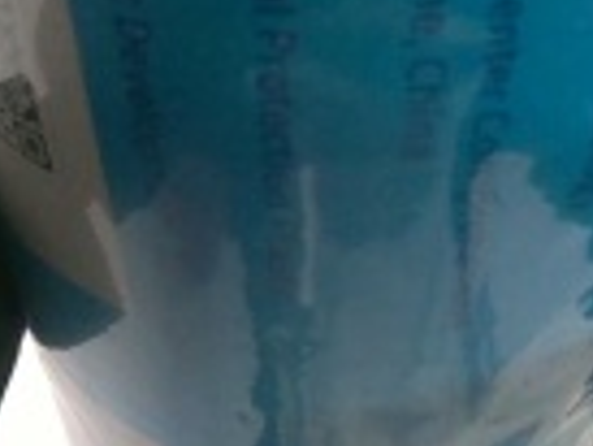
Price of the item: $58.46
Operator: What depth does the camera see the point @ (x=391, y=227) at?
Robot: It's roughly 6 cm from the lens.
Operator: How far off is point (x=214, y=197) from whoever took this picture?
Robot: Estimated at 6 cm.
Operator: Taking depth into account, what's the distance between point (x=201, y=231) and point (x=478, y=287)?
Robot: Just about 2 cm.
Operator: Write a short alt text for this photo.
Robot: A blurry close-up of a shiny blue and pale surface with faint dark lettering running down it.
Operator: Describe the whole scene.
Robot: A glossy surface fills most of the view, blue at the top and fading to pale grey and white lower down, with blurry dark text running vertically. On the left is a greyish-beige flap or panel with a dark, code-like printed square and a blue-green lower end. A bright white area shows at the bottom left.
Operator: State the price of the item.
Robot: The item's price is $58.46.
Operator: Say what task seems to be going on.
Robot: The task isn't clear, but the camera is very close to a printed blue item, perhaps to handle or inspect it.
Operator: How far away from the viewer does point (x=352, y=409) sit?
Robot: Looks like 8 cm.
